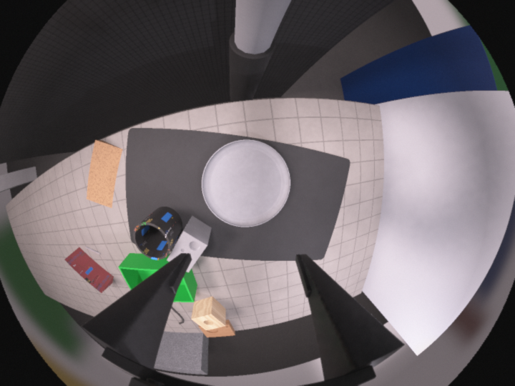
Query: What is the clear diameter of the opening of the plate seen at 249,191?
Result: 16.2 centimetres.
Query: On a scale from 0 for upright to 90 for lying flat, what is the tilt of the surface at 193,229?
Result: 0°.
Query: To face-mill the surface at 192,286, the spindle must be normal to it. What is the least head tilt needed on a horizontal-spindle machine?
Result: 0°.
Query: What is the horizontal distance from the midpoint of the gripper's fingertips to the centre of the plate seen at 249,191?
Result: 2.1 centimetres.
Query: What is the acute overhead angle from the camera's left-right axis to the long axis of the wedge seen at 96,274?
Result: 37°.
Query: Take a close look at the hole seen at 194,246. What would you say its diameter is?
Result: 1.9 centimetres.
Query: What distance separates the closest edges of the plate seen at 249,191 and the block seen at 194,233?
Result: 3.1 centimetres.
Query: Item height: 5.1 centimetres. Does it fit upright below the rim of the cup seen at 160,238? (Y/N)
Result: Y.
